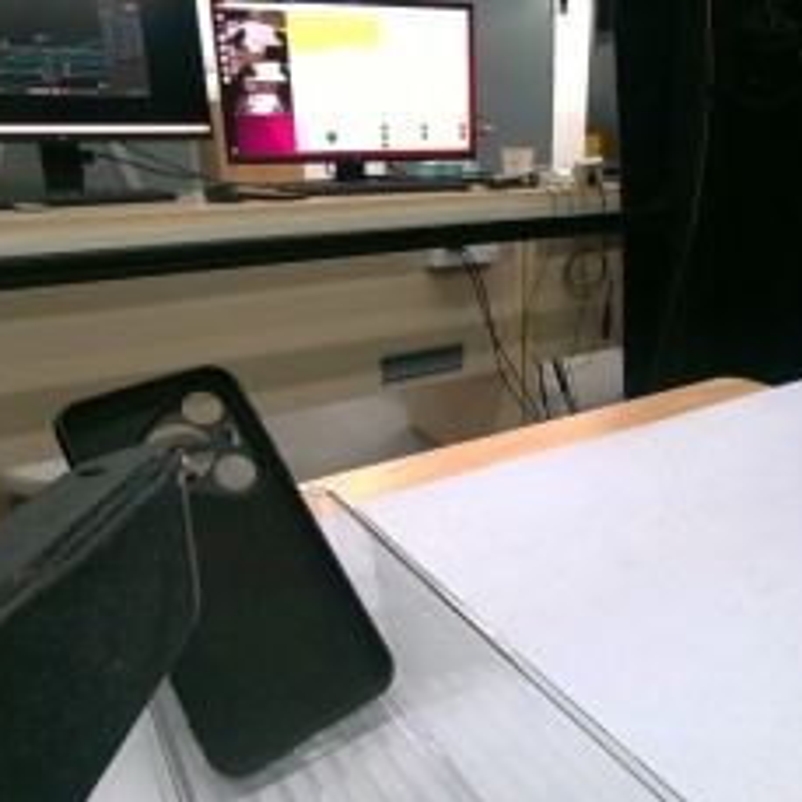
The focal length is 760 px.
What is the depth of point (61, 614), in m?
0.064
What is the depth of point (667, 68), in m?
1.474
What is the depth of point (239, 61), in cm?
169.4
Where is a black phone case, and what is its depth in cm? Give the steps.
Position in the image: (281, 667)
Edge pixels: (138, 386), (310, 731)
Size in pixels = √((310 − 138)² + (731 − 386)²) = 385 px
Physical size ≈ 16.2 cm
Distance = focal length × physical size ÷ size in pixels = 760 × 16.2 ÷ 385 = 32.0 cm
